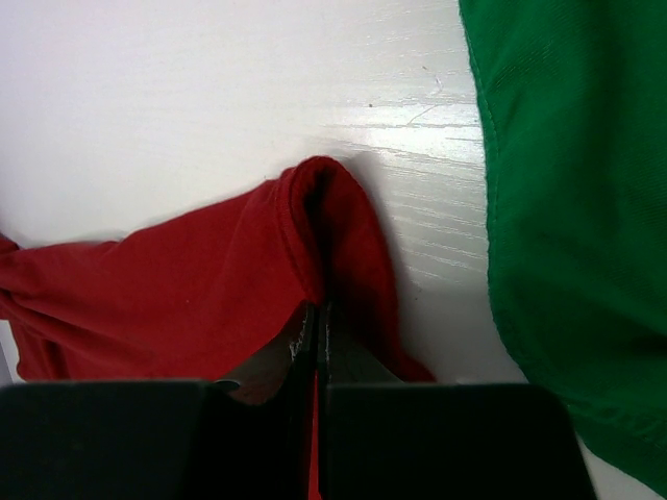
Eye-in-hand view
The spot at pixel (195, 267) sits 0.20 metres from the camera.
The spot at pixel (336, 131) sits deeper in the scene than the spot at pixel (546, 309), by 0.04 metres.
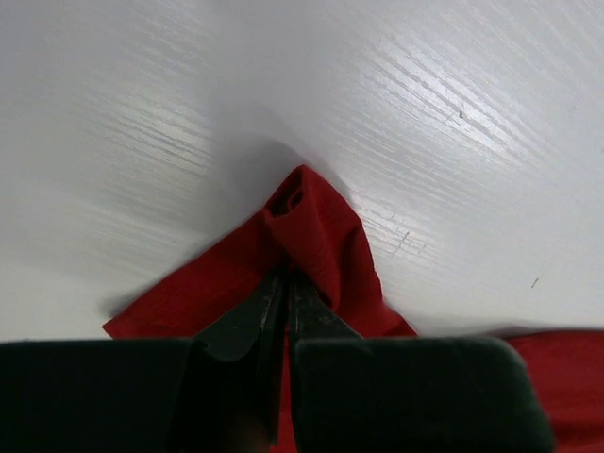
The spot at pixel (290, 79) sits 0.12 metres from the camera.
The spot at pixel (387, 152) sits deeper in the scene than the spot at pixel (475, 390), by 0.10 metres.
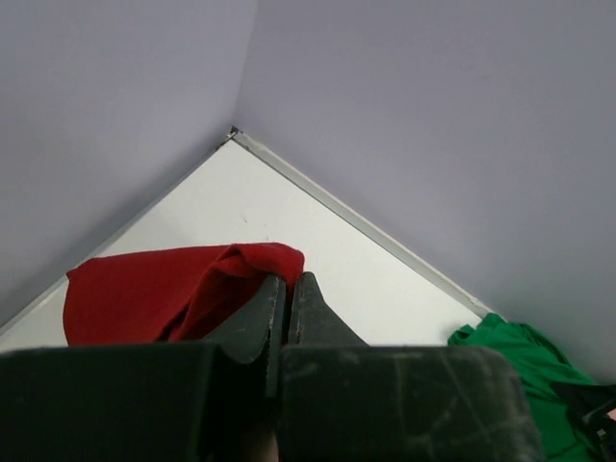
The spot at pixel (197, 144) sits 0.69 metres from the camera.
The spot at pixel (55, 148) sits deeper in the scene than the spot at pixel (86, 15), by 0.06 metres.
